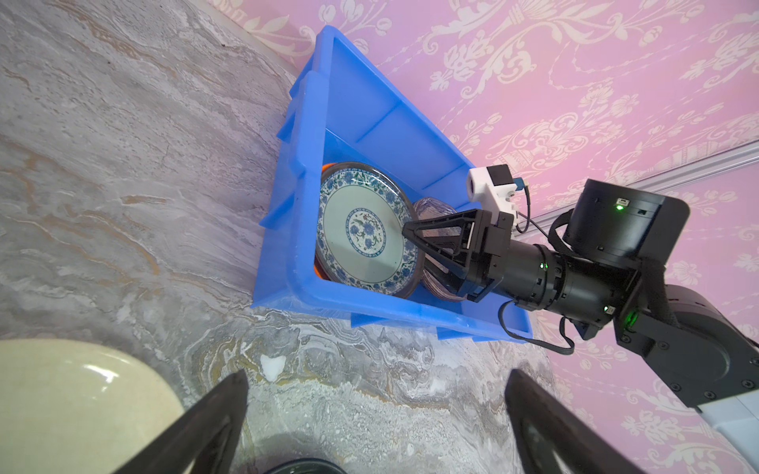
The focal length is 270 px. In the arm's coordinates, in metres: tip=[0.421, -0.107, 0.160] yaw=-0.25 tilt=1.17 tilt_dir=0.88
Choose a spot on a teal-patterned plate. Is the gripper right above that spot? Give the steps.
Teal-patterned plate: at (367, 257)
Spot straight below the gripper: (227, 389)
Gap right in the picture: about 0.105 m
Gap up in the picture: about 0.119 m
Picture right, in the arm's axes = (cos(yaw), sin(yaw)) = (cos(-0.25), sin(-0.25)) = (0.969, -0.247)
Picture up, in the arm's axes = (-sin(yaw), cos(yaw)) = (0.247, 0.969)
Move = gap right * picture right + gap up * picture up = 0.105 * (0.969, -0.247) + 0.119 * (0.247, 0.969) = (0.131, 0.089) m
Target = tip + move = (0.421, -0.107) + (0.131, 0.089) = (0.552, -0.018) m
Distance to move = sqrt(0.131^2 + 0.089^2) = 0.158 m
Lined up (within 0.02 m)? 0.158 >= 0.02, so no
